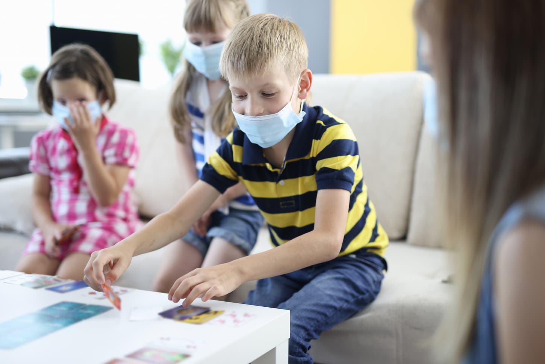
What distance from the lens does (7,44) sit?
356 cm

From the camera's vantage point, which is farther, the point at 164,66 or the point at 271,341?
the point at 164,66

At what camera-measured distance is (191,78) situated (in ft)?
5.10

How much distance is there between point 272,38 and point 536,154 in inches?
26.2

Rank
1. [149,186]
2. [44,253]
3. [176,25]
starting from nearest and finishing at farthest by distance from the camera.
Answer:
[44,253], [149,186], [176,25]

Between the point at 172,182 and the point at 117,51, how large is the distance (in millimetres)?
923

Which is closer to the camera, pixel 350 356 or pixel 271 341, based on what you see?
pixel 271 341

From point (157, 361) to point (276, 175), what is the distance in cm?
57

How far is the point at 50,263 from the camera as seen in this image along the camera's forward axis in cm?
152

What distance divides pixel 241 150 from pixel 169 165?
0.86 meters

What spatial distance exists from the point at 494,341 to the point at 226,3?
1.15 meters

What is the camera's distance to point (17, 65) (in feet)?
11.8

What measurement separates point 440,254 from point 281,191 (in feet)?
2.13

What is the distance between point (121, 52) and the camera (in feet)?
8.32

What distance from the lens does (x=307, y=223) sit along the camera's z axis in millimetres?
1149

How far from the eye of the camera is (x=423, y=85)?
172 centimetres

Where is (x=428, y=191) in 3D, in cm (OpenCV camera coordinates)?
(49, 3, 162)

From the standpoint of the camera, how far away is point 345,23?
3.65 metres

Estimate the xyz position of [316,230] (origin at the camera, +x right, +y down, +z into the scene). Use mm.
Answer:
(83, 93, 990)

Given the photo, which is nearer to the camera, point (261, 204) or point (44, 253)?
point (261, 204)

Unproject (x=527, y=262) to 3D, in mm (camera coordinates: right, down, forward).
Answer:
(222, 70, 454)

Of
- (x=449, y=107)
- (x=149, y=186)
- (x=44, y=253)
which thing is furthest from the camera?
(x=149, y=186)

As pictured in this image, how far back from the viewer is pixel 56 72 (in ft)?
5.26
